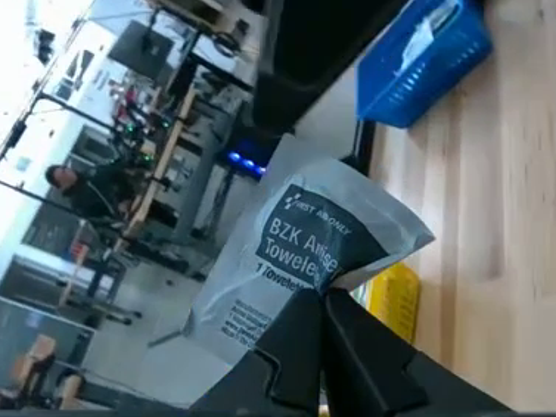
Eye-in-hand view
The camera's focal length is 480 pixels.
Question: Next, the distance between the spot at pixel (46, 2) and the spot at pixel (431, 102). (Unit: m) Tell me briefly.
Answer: Roughly 4.30 m.

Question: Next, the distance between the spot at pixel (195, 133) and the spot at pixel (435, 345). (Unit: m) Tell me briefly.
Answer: Roughly 3.48 m.

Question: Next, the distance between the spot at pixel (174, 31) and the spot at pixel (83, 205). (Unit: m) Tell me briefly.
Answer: Roughly 1.62 m.

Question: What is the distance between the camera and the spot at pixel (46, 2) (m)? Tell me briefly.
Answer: 3.95 m.

